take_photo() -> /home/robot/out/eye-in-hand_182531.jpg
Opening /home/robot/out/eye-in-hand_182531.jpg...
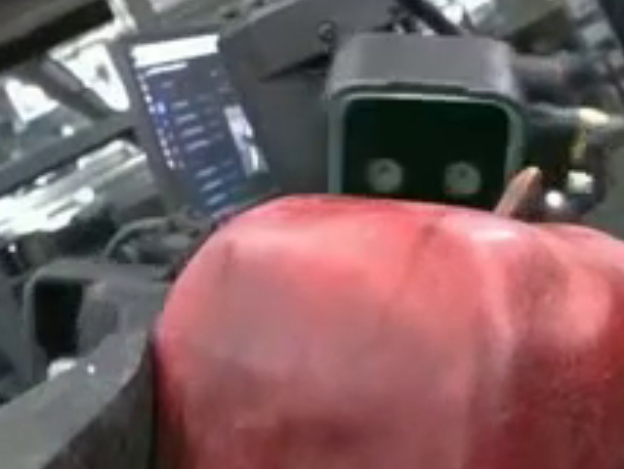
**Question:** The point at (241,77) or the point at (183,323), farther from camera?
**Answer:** point at (241,77)

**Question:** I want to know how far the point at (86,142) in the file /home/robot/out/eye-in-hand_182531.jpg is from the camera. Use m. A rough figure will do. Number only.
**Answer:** 3.21

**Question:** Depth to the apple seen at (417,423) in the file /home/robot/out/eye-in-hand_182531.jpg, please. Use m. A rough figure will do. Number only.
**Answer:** 0.09

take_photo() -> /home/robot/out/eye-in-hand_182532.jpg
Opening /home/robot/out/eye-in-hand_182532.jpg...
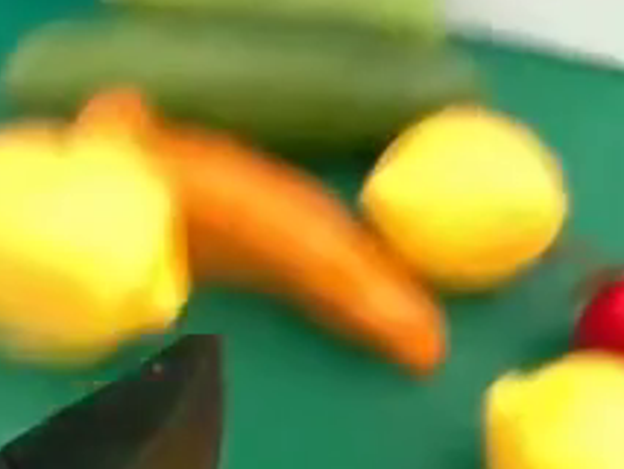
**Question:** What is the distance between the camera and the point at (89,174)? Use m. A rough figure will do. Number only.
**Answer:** 0.23

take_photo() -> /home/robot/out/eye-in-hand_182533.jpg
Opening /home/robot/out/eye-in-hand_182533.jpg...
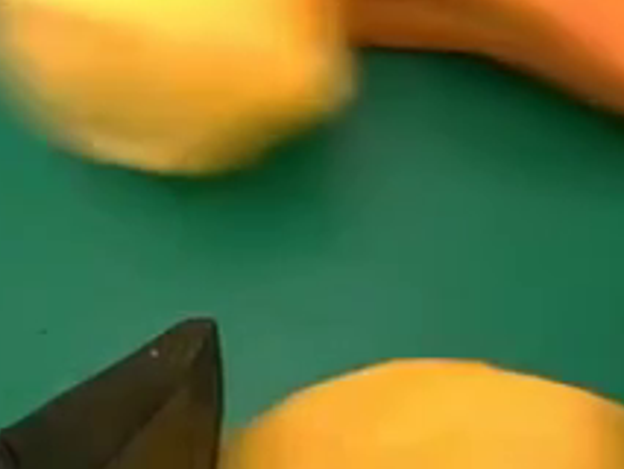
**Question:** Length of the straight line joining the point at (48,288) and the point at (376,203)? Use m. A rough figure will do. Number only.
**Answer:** 0.05

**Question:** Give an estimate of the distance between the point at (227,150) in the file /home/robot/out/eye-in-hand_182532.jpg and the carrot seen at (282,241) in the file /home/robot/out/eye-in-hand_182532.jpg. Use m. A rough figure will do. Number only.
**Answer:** 0.03

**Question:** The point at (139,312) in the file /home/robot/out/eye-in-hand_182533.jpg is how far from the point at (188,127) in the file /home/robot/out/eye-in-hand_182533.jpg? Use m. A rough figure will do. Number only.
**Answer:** 0.03

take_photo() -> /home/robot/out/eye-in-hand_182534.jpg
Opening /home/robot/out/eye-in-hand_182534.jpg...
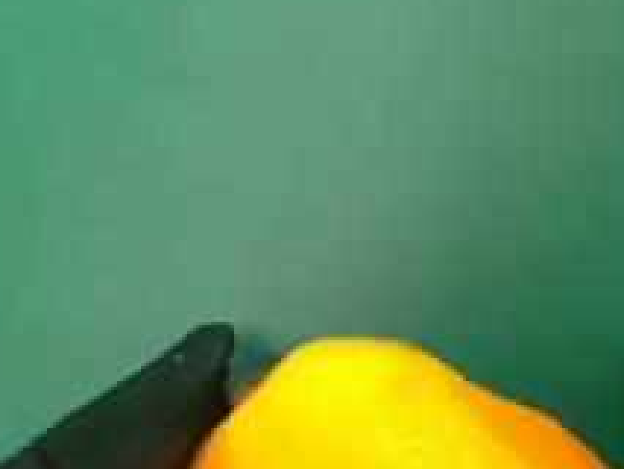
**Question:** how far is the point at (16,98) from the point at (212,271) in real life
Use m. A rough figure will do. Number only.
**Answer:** 0.03

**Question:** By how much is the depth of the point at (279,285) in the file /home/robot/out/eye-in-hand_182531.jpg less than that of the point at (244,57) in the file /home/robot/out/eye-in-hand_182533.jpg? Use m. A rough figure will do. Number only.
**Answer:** 0.04

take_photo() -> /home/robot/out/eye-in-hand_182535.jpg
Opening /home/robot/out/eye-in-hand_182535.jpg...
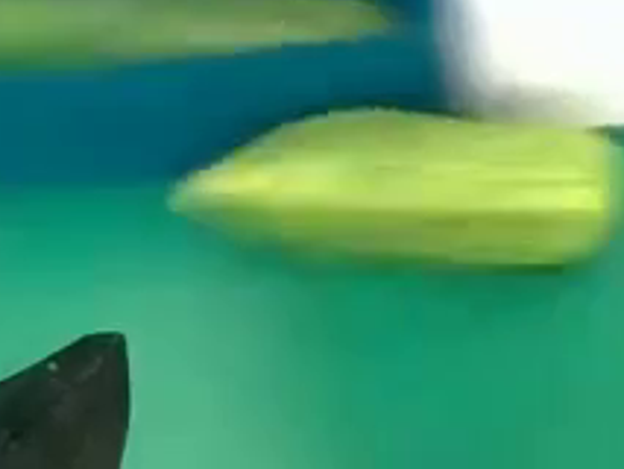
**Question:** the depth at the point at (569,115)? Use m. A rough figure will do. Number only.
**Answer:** 0.31

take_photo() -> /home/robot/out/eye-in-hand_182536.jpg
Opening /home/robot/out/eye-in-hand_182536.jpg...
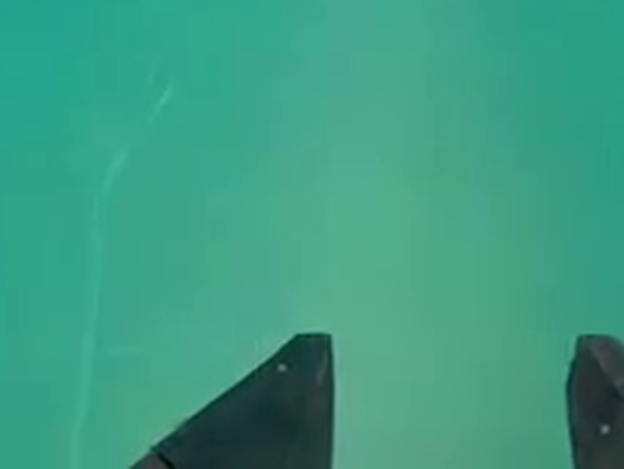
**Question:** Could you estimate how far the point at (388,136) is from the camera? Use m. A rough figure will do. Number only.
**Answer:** 0.23

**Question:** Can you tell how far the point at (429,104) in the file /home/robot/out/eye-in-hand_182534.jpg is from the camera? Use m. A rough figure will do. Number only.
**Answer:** 0.11

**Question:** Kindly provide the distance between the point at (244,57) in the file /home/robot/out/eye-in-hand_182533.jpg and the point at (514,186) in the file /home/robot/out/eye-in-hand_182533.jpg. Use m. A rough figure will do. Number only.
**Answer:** 0.05

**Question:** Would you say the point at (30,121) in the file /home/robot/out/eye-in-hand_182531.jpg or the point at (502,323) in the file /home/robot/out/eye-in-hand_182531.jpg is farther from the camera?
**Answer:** point at (30,121) in the file /home/robot/out/eye-in-hand_182531.jpg

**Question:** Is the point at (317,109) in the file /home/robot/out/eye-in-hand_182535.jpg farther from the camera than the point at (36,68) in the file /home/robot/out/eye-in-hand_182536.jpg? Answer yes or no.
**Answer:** Yes.

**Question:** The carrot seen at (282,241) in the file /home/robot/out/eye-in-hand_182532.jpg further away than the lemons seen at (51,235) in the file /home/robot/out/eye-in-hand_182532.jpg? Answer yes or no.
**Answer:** Yes.

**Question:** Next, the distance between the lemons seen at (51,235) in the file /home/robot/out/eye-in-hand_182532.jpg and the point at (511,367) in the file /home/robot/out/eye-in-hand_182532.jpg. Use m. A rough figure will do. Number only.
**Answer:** 0.14

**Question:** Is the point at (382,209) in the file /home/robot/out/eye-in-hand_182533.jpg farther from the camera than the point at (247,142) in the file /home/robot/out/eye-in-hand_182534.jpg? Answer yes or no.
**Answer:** Yes.

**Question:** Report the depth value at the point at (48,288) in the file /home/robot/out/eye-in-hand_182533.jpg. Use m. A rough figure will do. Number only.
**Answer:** 0.15

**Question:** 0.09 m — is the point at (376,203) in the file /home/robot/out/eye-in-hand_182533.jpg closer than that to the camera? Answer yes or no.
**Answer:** No.

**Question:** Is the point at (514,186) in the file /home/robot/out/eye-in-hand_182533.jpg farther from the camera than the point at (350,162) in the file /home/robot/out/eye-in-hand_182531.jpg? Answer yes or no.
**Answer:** No.

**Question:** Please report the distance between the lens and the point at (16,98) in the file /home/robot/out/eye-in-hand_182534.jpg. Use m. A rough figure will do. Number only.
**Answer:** 0.12

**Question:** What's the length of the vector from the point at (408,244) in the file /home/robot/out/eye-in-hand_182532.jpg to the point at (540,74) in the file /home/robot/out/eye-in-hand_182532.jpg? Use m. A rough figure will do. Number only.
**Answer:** 0.16

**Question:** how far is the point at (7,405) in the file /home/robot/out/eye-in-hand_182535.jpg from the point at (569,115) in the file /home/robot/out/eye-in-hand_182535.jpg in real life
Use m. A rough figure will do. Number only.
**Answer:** 0.26

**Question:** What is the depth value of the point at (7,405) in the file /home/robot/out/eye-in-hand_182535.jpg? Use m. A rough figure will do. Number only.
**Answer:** 0.09

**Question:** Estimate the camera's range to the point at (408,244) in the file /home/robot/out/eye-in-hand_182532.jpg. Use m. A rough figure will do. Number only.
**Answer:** 0.27

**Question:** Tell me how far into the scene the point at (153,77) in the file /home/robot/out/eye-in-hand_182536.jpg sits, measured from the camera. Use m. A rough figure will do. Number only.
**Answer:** 0.25

